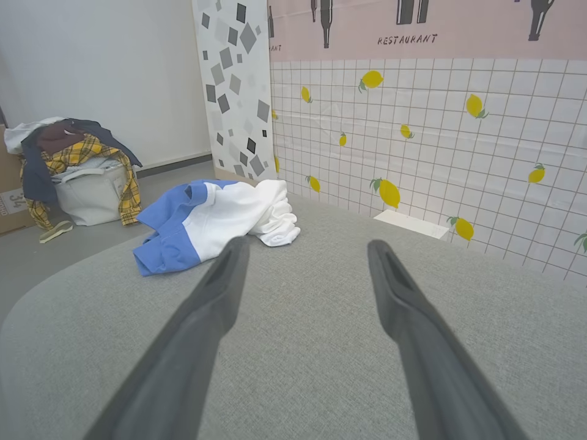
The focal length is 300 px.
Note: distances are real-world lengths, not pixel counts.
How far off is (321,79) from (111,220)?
3.584 ft

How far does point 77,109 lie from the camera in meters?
1.532

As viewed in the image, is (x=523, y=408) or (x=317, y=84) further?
(x=317, y=84)

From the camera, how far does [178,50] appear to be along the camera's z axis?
68.99 inches

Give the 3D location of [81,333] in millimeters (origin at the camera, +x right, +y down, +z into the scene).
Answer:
(-233, 126, 331)

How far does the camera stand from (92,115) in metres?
1.588

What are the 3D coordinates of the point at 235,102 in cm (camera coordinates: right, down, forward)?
(-27.0, -54.6, 141.0)

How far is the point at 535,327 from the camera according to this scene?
0.953 feet

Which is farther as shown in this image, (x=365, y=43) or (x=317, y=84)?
(x=317, y=84)

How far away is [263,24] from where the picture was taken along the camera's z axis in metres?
1.137

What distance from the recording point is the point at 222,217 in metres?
0.430

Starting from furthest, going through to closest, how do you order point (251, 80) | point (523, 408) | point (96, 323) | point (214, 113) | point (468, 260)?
point (214, 113)
point (251, 80)
point (468, 260)
point (96, 323)
point (523, 408)

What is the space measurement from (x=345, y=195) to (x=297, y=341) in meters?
0.920

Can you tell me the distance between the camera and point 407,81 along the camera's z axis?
34.03 inches

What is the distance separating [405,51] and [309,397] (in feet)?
2.986

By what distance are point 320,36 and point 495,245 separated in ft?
2.812

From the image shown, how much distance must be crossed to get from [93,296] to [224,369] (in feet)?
0.726

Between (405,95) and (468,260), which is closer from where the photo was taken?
(468,260)

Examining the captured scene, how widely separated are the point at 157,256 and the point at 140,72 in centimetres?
167.4

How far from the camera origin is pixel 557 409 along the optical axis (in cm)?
21.9

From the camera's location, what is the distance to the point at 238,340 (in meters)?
0.298

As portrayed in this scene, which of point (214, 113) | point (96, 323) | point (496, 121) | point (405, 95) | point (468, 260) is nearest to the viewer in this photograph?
point (96, 323)

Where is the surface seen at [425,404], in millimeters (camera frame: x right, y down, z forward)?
(28, 39, 63)
